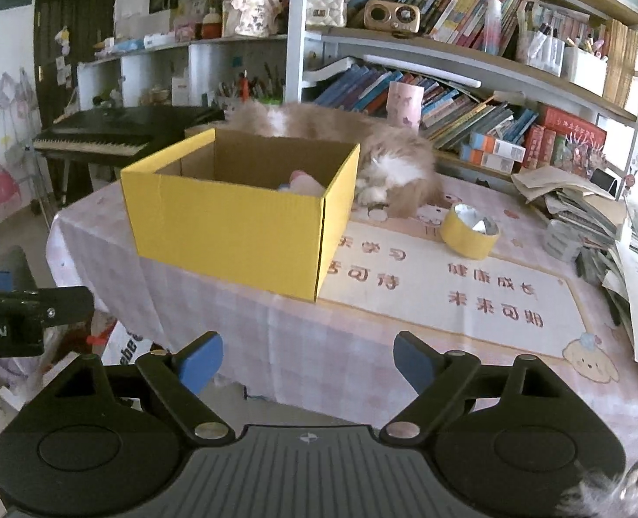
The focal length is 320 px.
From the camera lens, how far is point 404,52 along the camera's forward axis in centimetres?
76.7

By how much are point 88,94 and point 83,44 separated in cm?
52.4

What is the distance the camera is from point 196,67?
0.911 meters

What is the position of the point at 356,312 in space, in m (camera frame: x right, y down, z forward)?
(0.039, 0.054, 0.328)

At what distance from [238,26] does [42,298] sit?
2.761 ft

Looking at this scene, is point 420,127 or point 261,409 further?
point 261,409

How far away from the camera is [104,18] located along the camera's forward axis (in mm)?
1082

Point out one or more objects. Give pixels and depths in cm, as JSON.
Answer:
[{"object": "yellow tape roll", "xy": [469, 233], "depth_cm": 40.7}, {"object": "printed mat", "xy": [450, 287], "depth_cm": 37.4}]

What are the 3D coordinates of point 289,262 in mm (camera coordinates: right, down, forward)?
(-28, 3, 312)

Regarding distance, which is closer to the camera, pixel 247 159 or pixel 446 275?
pixel 446 275

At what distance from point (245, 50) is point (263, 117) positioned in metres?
0.689

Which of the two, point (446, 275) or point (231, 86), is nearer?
point (446, 275)

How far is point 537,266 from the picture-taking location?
0.434 m

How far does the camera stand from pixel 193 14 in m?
0.937

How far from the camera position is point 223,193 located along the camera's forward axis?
0.284 metres

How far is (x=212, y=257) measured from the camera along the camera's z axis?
333 mm

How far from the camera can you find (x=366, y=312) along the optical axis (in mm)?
329

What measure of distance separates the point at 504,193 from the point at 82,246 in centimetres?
89.9
